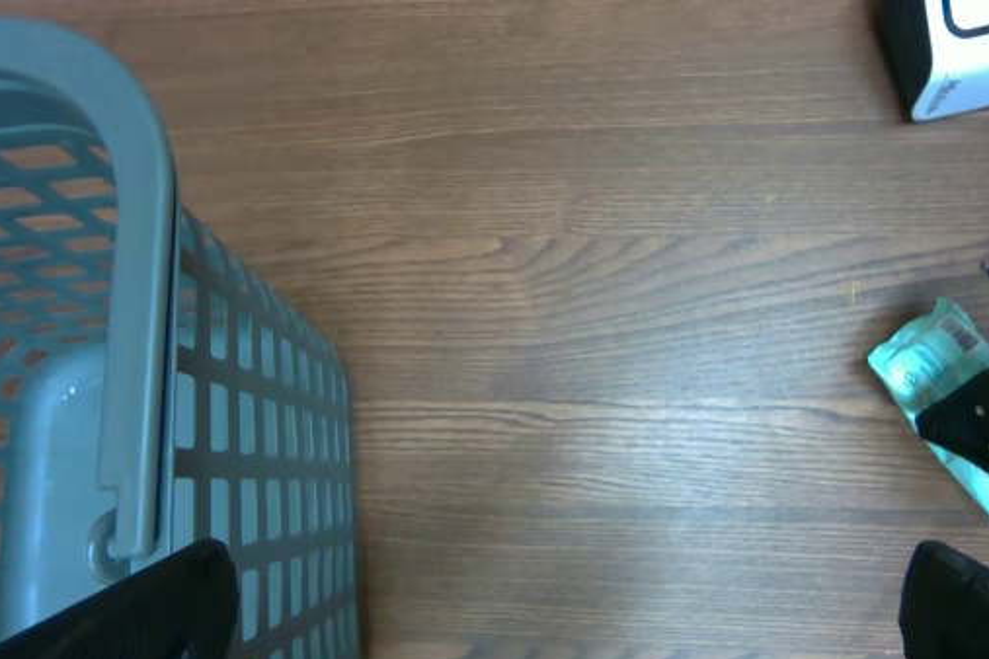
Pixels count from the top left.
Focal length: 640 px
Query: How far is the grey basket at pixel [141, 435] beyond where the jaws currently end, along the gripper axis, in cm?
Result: 7.0 centimetres
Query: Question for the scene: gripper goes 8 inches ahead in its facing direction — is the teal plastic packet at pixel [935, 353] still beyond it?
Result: yes
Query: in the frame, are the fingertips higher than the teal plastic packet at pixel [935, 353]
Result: no
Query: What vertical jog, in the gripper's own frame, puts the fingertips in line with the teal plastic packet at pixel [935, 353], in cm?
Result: 10.4 centimetres down
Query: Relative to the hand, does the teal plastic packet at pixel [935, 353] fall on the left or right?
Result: right
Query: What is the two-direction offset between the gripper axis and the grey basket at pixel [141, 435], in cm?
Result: 11.0 centimetres left; 2.1 centimetres down
